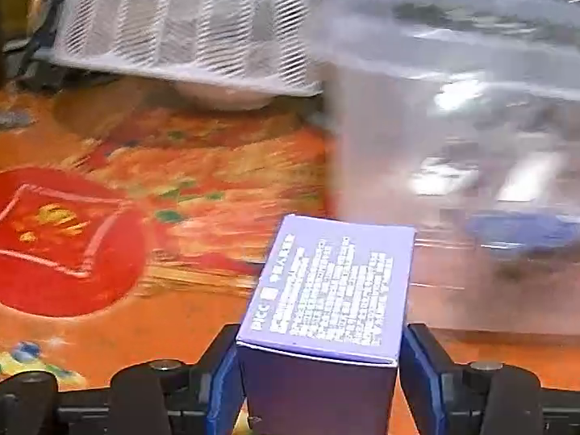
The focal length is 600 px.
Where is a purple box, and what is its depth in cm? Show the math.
Location: (321, 329)
Edges: (242, 321), (400, 340)
Apparent size = √((400 - 242)² + (340 - 321)²) = 159 px
Real size ≈ 3.7 cm
Depth = focal length × real size / apparent size = 600 × 3.7 / 159 = 14.0 cm
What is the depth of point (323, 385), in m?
0.139
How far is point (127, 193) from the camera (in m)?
0.353
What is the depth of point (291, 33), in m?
0.418
